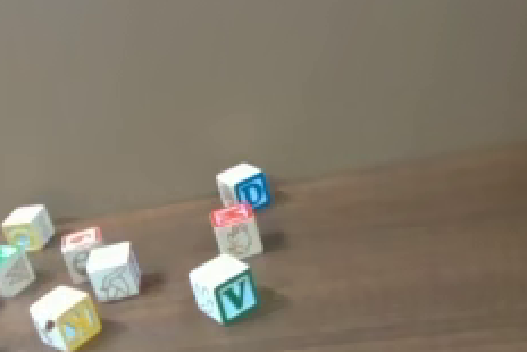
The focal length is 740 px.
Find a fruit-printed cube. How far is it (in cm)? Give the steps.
Location: (62, 312)
Edge pixels: (49, 295), (83, 343)
Span in pixels = √((83 - 49)² + (343 - 295)²) = 59 px
Real span ≈ 3.8 cm
Depth = focal length · real span / span in pixels = 740 · 3.8 / 59 = 47.7 cm
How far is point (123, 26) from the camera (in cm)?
57.7
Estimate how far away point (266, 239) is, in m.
0.531
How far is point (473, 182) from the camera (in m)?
0.527
